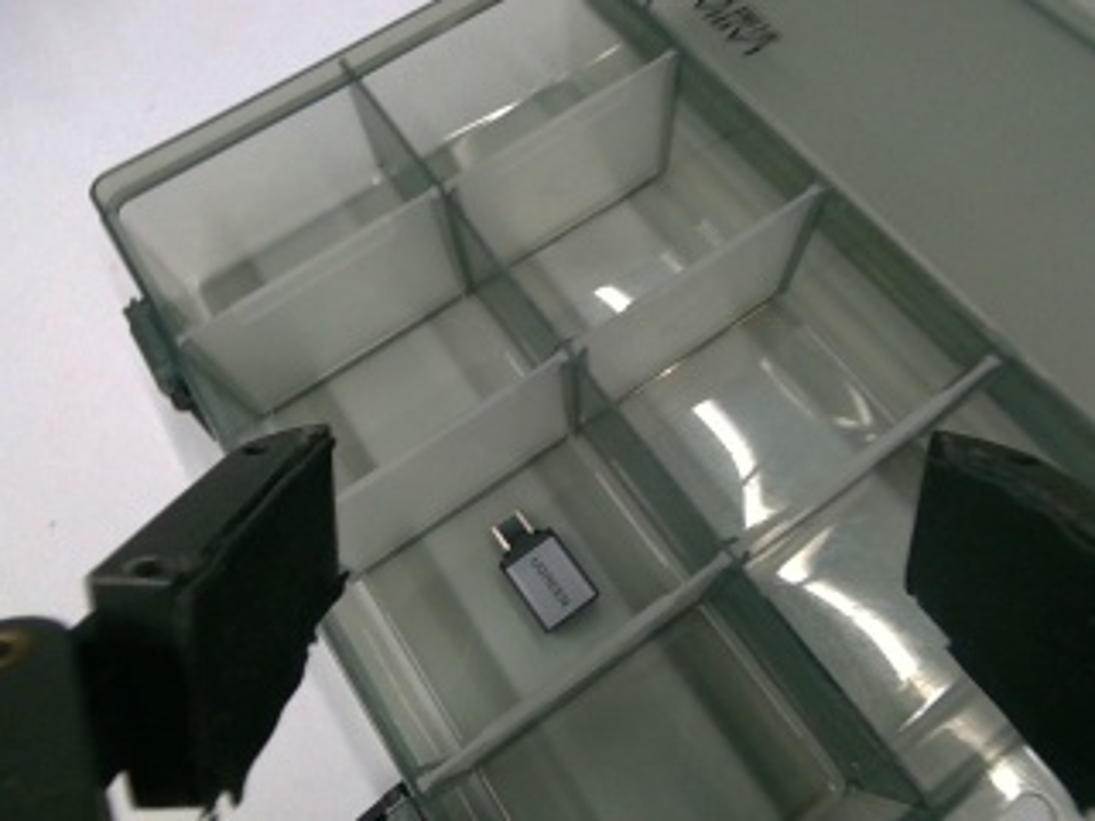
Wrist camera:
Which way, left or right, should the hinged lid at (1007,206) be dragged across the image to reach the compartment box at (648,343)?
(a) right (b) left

b

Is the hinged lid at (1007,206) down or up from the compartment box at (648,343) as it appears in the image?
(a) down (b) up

b

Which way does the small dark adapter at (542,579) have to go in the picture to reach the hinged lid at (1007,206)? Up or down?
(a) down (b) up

b

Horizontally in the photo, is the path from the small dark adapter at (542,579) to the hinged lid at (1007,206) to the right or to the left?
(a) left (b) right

b

